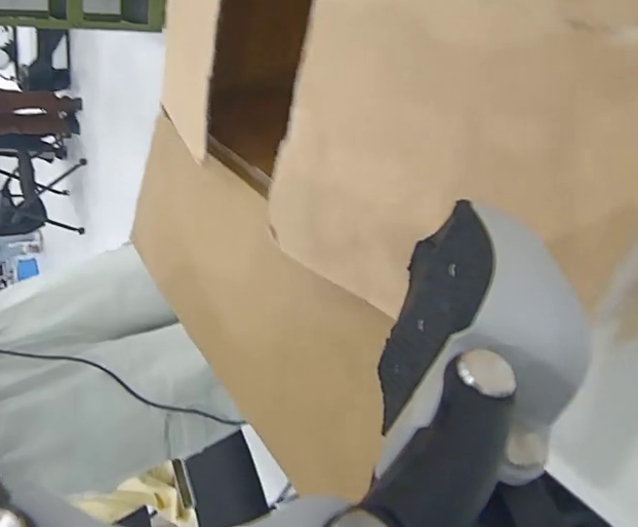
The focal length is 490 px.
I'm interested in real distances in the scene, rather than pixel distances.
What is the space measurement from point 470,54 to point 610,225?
0.064 metres

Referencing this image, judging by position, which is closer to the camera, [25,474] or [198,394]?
[25,474]

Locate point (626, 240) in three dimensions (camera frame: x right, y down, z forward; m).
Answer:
(0.081, -0.006, 0.148)

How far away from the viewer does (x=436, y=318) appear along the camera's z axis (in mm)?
97

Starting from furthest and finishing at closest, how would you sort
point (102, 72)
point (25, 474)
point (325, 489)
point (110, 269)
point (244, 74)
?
point (102, 72)
point (110, 269)
point (25, 474)
point (244, 74)
point (325, 489)

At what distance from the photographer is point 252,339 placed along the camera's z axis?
0.291m

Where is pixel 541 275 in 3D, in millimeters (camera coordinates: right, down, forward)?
(37, 2, 93)

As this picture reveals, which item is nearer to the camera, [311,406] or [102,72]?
[311,406]

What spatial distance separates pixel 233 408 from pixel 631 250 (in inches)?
30.10

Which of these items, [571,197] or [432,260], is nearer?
[432,260]

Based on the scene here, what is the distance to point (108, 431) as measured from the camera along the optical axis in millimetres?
670

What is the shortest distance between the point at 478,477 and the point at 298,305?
0.191m

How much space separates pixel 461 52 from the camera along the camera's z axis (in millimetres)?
161

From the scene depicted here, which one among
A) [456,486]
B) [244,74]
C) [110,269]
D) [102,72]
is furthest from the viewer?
[102,72]

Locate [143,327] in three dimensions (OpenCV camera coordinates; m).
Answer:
(-0.294, 0.112, 0.789)

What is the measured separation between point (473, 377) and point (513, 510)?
0.024 metres

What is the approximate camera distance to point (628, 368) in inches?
12.80

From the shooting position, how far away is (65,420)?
64.0 centimetres

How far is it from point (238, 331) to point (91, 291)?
21.23 inches

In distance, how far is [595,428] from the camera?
0.347m

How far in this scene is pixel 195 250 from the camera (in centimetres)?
33.2

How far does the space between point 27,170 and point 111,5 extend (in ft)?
5.858

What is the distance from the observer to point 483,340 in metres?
0.087
